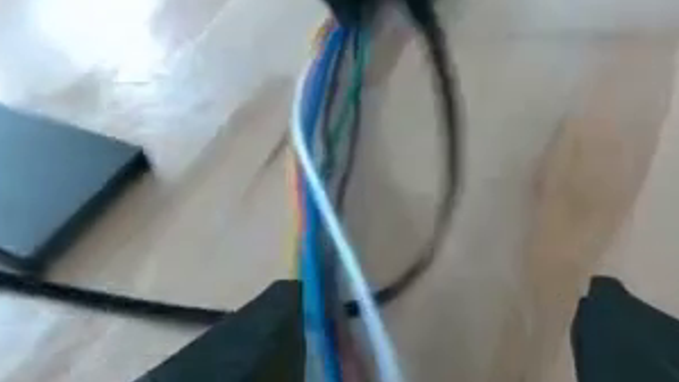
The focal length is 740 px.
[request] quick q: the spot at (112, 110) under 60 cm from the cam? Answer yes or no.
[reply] yes
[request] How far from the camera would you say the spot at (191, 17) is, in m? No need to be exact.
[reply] 0.31 m
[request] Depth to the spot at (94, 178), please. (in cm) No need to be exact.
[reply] 23 cm
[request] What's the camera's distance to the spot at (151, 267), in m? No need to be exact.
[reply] 0.21 m
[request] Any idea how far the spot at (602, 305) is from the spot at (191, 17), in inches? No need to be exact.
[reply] 10 in
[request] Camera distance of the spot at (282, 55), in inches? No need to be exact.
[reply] 11 in
